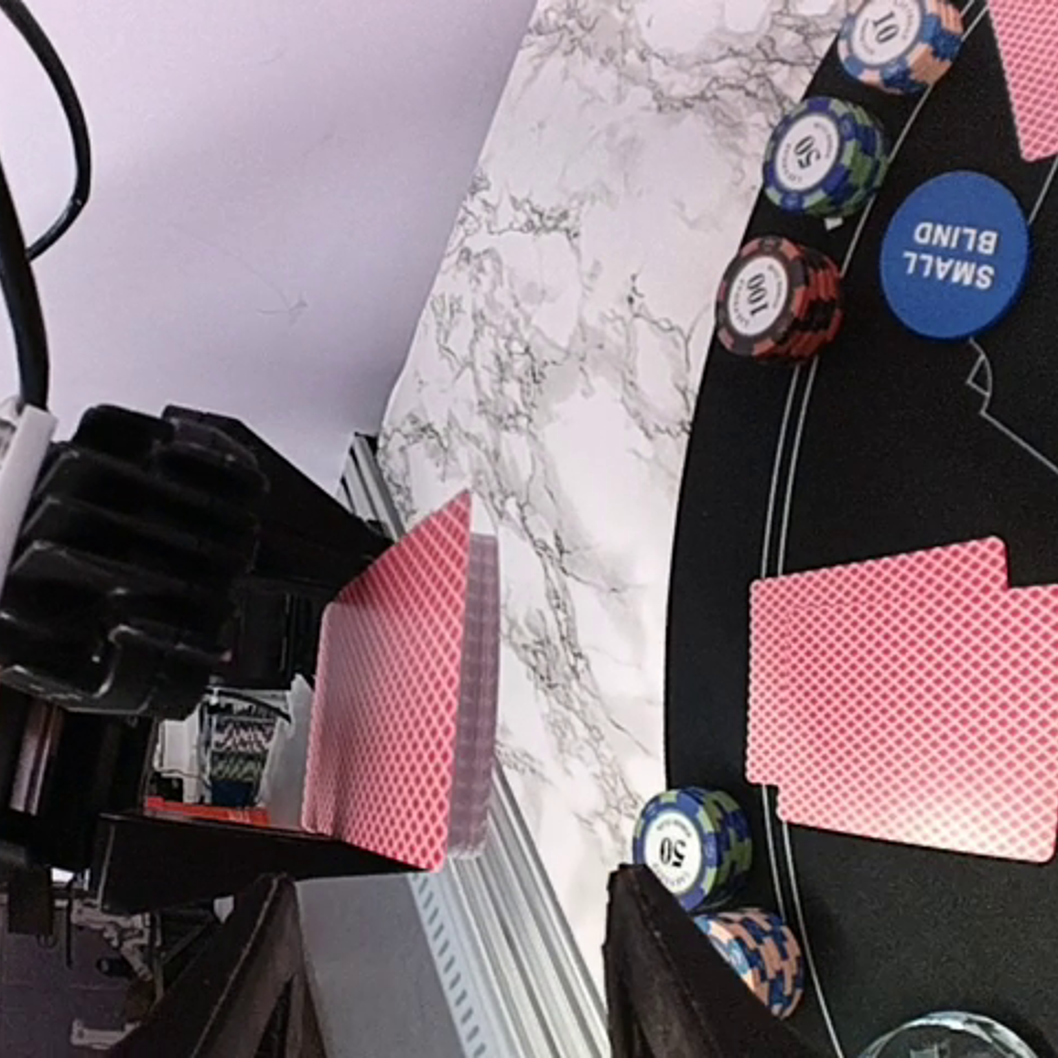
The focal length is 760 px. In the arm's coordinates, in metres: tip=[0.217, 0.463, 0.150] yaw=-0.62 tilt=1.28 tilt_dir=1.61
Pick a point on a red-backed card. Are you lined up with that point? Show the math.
Red-backed card: at (929, 710)
Spot straight below the gripper: (949, 825)
Error right in the image ≈ -0.002 m
Error up in the image ≈ 0.030 m
Image right, in the arm's axes = (cos(yaw), sin(yaw)) = (cos(-0.62), sin(-0.62)) = (0.814, -0.581)
Image up, in the arm's axes = (-sin(yaw), cos(yaw)) = (0.581, 0.814)
Move = error right * image right + error up * image up = -0.002 * (0.814, -0.581) + 0.030 * (0.581, 0.814) = (0.016, 0.026) m
Target = tip + move = (0.217, 0.463) + (0.016, 0.026) = (0.233, 0.489) m
Length of the move = sqrt(0.016^2 + 0.026^2) = 0.031 m
Lined up (within 0.02 m)? 0.031 >= 0.02, so no
